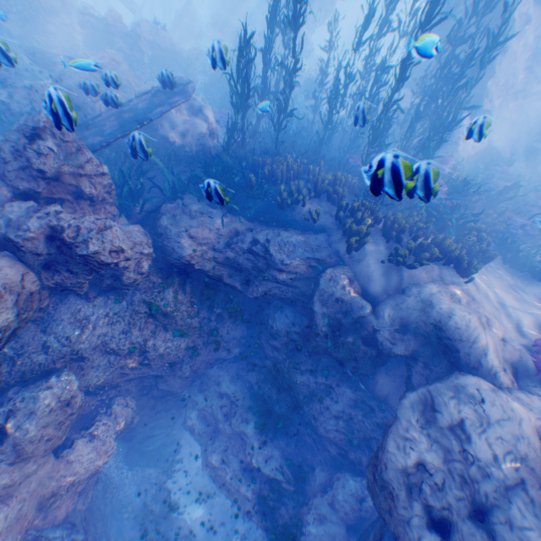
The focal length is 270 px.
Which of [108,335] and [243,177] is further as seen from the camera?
[243,177]

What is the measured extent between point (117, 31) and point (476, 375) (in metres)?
23.5

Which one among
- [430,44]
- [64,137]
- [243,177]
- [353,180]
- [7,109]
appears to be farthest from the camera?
[7,109]

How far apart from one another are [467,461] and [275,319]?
5165 mm

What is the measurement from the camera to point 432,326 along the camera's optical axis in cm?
606

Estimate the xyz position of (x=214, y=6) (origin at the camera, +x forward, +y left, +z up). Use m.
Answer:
(31.70, 6.59, 30.96)

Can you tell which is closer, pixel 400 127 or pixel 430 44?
pixel 430 44

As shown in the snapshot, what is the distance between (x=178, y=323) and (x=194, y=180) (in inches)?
170

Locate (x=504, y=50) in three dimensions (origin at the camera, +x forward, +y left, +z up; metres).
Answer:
(12.55, -10.85, 10.22)

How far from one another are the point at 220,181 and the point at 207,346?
515cm

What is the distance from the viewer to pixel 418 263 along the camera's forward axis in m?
6.97

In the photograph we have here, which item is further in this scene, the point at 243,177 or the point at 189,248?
the point at 243,177

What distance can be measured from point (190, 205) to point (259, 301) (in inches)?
143

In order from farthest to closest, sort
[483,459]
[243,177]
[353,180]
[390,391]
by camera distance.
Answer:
[353,180], [243,177], [390,391], [483,459]

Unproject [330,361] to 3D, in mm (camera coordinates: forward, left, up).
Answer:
(8070, -1778, -2711)

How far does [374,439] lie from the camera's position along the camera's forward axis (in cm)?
695

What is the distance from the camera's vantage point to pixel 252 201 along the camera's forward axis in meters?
7.90

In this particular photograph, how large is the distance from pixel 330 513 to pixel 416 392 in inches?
164

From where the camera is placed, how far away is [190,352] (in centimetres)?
798

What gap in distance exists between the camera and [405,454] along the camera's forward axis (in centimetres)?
475

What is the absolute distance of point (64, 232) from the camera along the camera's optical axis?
186 inches

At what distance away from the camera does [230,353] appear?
30.4 ft

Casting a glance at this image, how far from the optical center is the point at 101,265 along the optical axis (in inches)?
192
